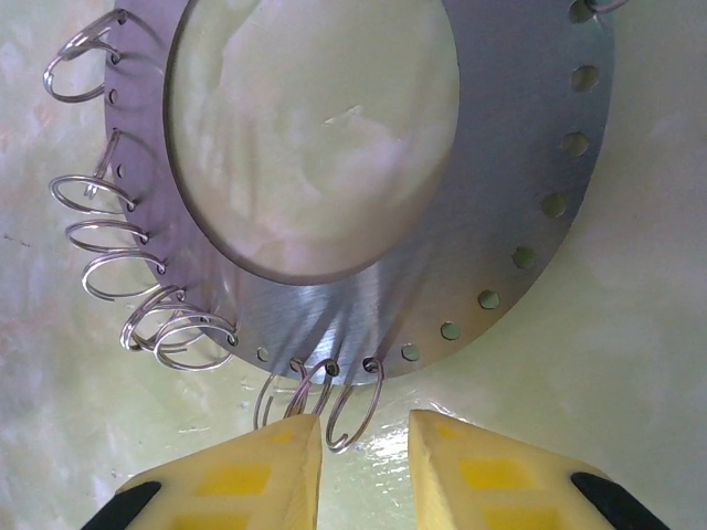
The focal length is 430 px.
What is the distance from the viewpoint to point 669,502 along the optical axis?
0.084 m

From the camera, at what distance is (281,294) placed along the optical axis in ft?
0.388

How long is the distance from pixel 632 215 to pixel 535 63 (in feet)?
0.113

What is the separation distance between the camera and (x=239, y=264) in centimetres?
12.5

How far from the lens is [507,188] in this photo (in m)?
0.087

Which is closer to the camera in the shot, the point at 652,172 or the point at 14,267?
the point at 652,172

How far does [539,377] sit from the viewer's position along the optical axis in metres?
0.092

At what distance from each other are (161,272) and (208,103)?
0.056 meters

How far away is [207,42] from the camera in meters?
0.118

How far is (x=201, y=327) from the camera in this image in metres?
0.134

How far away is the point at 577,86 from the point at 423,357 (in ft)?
0.211

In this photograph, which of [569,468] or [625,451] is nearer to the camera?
[569,468]

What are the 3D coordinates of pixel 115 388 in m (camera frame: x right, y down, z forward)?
(-0.091, 0.046, 0.162)

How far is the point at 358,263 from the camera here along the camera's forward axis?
10.8 centimetres

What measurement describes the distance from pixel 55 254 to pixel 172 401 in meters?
0.077

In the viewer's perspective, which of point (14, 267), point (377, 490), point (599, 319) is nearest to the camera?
point (599, 319)

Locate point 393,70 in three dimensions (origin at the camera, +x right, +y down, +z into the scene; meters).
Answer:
(0.008, -0.044, 0.096)
